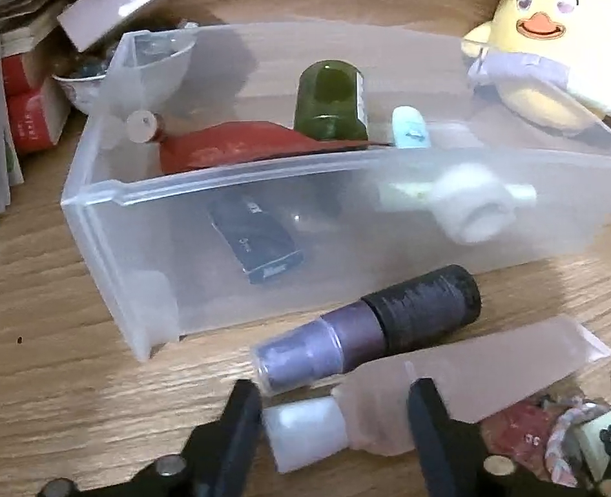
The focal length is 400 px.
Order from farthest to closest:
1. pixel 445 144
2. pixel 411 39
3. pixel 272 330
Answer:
pixel 445 144
pixel 411 39
pixel 272 330

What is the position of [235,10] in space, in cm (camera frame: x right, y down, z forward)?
(-6.3, -20.7, 29.6)

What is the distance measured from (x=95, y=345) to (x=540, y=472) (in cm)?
18.2

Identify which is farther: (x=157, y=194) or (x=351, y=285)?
(x=351, y=285)

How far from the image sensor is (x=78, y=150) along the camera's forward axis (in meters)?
0.098

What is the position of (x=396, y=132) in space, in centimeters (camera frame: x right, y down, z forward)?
(5.9, -7.8, 25.0)

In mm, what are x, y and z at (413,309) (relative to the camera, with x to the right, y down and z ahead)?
(38, 21, 135)

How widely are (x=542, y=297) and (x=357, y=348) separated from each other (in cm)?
11.4

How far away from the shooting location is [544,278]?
0.186 m

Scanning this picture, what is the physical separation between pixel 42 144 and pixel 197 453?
0.237 m

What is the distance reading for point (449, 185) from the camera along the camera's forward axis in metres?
0.126

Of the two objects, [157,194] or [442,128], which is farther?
[442,128]

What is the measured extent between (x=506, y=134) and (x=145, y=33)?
0.251m

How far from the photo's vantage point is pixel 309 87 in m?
0.207

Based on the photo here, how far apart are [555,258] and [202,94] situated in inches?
9.23

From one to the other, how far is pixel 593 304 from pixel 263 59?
240 mm

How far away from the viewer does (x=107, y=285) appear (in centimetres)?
10.7

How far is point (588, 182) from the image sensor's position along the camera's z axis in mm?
147

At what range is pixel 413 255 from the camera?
0.503 feet

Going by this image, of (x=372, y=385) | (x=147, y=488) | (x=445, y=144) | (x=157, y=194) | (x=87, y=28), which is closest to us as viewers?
(x=147, y=488)

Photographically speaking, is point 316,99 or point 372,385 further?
point 316,99

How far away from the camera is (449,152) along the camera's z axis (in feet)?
0.376

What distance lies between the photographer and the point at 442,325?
5.40 inches
